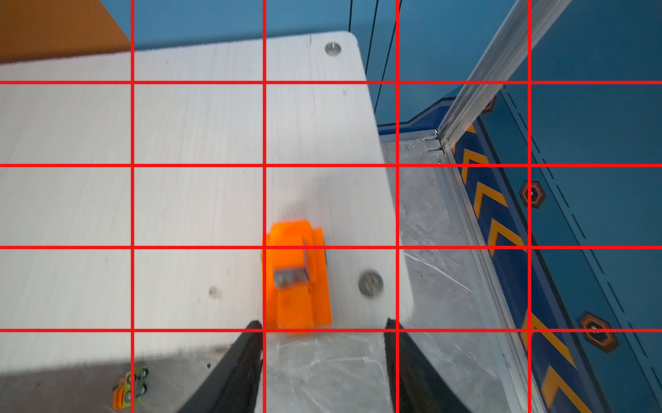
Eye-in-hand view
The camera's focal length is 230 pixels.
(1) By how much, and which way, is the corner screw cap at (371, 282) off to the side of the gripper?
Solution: right: 2.5 cm
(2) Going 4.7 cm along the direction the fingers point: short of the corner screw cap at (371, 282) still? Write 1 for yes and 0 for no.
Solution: 0
